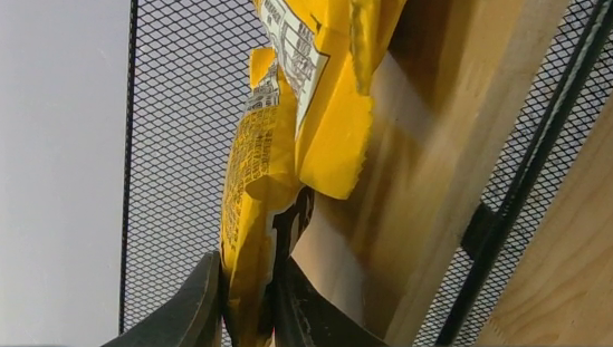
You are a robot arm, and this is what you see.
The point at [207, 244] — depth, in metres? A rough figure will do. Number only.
0.27
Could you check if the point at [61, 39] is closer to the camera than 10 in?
Nope.
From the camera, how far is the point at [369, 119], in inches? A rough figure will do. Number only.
3
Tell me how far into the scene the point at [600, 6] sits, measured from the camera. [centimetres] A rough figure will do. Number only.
8
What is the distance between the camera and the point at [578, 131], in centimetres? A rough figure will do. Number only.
27
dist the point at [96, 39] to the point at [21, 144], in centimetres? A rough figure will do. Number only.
12
